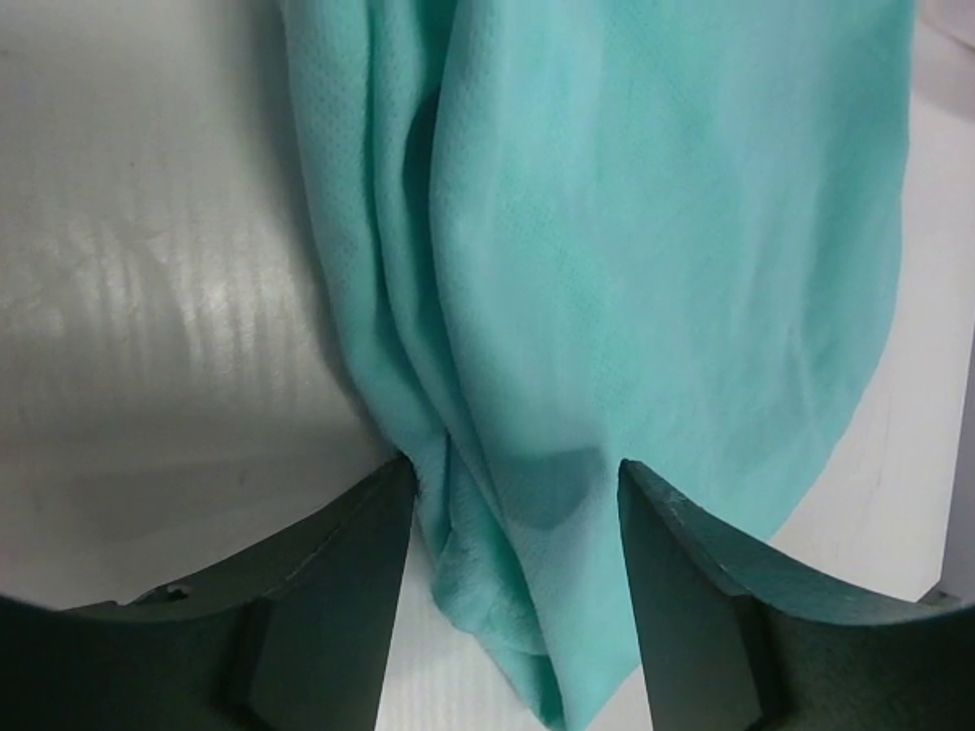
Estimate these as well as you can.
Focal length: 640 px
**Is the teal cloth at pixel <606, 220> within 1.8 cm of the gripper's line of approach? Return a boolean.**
False

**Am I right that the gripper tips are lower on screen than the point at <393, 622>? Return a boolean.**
False.

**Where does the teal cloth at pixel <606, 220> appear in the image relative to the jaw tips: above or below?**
Above.

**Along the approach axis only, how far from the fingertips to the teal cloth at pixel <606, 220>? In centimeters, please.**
Approx. 4.6 cm.

